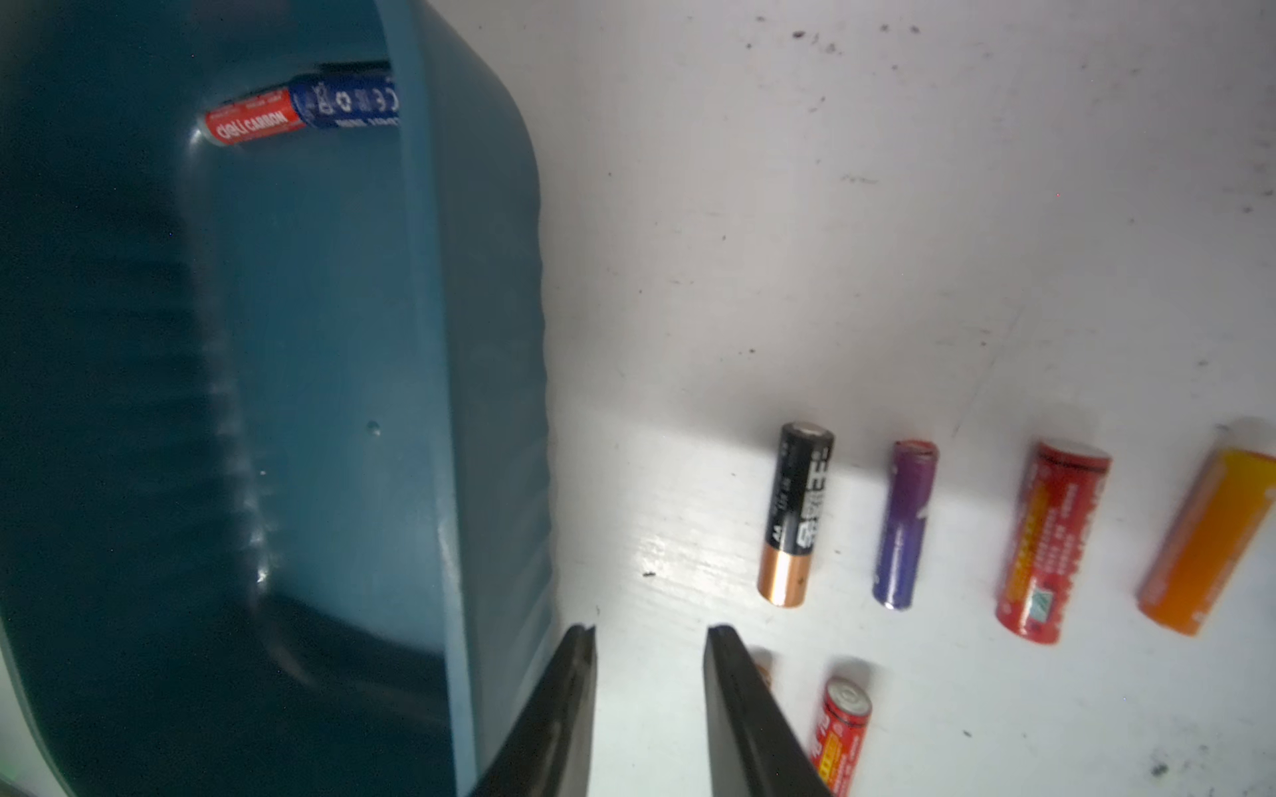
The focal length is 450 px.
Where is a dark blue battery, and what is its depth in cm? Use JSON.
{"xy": [343, 97], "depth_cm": 13.2}
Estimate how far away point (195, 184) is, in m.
0.155
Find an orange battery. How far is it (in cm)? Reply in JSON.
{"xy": [1167, 599], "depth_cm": 10.7}
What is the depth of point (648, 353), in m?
0.132
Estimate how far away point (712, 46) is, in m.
0.113
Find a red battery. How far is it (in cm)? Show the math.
Pixel: (1070, 466)
Edges: (1019, 635), (1076, 443)
Size in pixels = √((1076 − 1019)² + (635 − 443)²) = 200 px
True size ≈ 4.7 cm
Distance from the camera = focal length × true size / size in pixels = 450 × 4.7 / 200 = 10.6 cm
